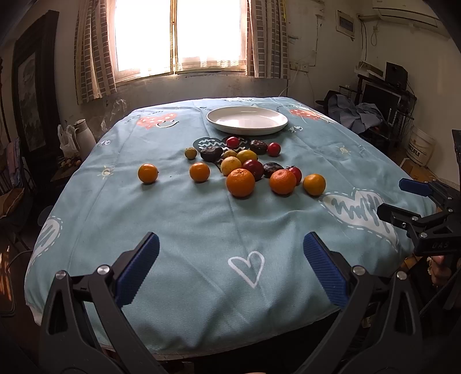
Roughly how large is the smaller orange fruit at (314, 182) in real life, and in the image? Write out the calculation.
Physical size ≈ 3.8 cm
Endpoints: (314, 173), (314, 196)
Apparent size = 196 - 173 = 23 px
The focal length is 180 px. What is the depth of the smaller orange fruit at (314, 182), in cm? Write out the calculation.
Depth = focal length × physical size / apparent size = 180 × 3.8 / 23 = 29.7 cm
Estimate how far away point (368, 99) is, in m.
1.147
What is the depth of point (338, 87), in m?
1.301
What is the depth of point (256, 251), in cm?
20.1
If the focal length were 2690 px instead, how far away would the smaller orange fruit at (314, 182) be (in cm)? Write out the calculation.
Depth = focal length × physical size / apparent size = 2690 × 3.8 / 23 = 444.4 cm
